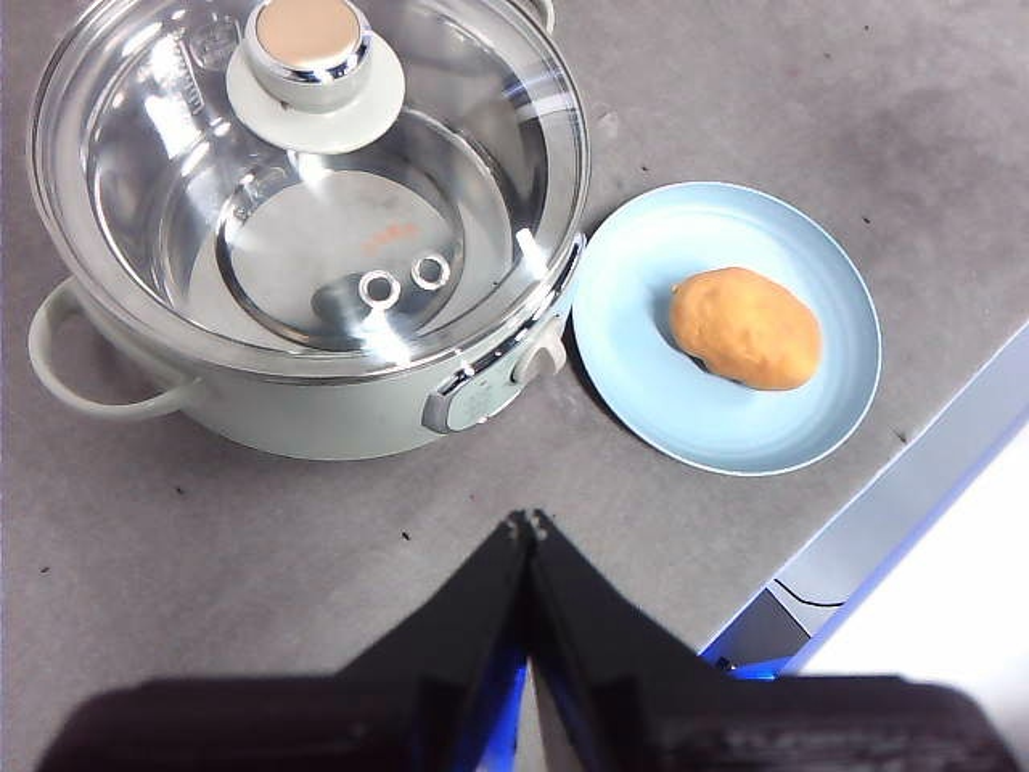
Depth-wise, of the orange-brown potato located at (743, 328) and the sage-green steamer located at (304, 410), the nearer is the sage-green steamer.
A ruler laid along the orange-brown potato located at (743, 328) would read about 94 millimetres.
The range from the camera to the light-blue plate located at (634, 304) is 470 millimetres.
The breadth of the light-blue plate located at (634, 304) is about 195 millimetres.
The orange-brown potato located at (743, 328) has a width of 65 millimetres.
